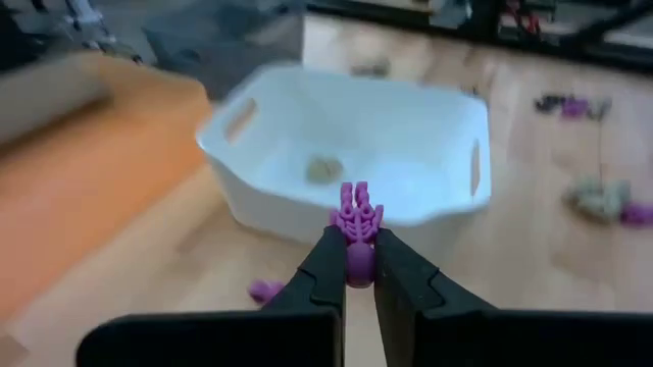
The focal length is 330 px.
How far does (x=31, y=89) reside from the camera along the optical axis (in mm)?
333

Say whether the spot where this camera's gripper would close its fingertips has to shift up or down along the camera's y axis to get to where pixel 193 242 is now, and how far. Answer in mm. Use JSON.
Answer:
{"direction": "down", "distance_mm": 25}

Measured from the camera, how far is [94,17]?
9.843 feet

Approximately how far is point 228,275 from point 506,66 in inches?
19.60

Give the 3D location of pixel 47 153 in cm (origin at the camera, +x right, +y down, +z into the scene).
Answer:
(-28.6, -3.4, 33.2)

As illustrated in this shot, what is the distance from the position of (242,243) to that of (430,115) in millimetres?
191

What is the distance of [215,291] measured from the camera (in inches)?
8.98

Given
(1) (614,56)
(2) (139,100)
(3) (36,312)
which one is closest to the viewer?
(3) (36,312)

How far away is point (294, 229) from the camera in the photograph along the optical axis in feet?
0.806

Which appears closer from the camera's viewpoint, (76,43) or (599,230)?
(599,230)

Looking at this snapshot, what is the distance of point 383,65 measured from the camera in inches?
18.47

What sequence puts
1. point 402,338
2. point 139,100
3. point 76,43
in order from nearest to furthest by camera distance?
point 402,338 < point 139,100 < point 76,43

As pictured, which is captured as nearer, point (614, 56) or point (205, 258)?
point (205, 258)

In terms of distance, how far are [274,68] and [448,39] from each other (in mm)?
406

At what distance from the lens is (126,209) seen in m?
0.275

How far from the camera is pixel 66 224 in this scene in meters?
0.234

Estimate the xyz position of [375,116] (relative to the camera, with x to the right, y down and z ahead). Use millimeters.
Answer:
(43, -65, 307)

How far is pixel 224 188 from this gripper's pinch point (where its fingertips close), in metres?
0.156

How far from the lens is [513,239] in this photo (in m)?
0.266

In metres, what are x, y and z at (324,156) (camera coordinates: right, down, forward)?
(-0.004, -0.030, 0.332)

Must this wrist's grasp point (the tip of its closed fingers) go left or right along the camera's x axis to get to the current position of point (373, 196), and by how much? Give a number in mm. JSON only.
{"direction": "right", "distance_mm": 29}

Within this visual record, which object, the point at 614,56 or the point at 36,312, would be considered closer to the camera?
the point at 36,312

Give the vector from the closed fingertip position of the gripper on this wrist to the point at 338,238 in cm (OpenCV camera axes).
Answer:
(-0.8, -0.4, -1.3)

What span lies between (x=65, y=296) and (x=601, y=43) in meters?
0.743

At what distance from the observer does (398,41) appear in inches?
22.34

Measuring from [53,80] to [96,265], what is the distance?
9.25 inches

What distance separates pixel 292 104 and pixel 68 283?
0.752 feet
